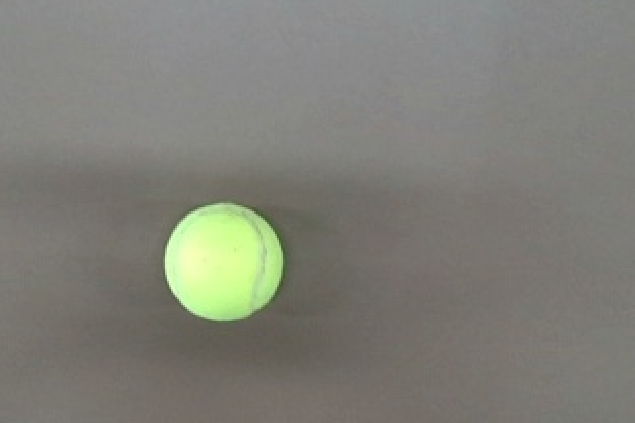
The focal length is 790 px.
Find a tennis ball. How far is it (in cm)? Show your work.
Location: (220, 255)
Endpoints: (165, 262), (281, 262)
Size in the image = 281 - 165 = 116 px
Physical size ≈ 6.3 cm
Distance from the camera = focal length * physical size / size in the image = 790 * 6.3 / 116 = 42.9 cm
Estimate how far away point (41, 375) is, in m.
0.503
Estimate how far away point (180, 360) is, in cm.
49.8
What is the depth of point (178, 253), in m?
0.426
